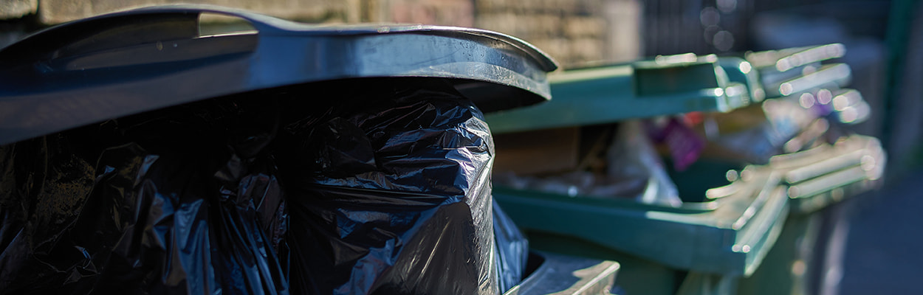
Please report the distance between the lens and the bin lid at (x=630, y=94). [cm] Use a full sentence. In this image, the depth of the bin lid at (x=630, y=94) is roughly 130.8 centimetres.
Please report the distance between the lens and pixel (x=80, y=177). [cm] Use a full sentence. In this image, the depth of pixel (x=80, y=177) is roughly 85.3 centimetres.
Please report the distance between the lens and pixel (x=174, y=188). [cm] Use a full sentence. In this image, the depth of pixel (x=174, y=188) is roughly 81.5 centimetres.
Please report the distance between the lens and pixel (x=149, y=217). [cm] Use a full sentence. In this image, the depth of pixel (x=149, y=217) is roughly 80.1 centimetres.
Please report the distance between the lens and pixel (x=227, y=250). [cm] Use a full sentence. In this image, the depth of pixel (x=227, y=250) is roughly 83.6 centimetres.
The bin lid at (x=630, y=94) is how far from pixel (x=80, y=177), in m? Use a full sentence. Measured point to point, pixel (x=80, y=177) and the bin lid at (x=630, y=94) are 0.797 metres apart.
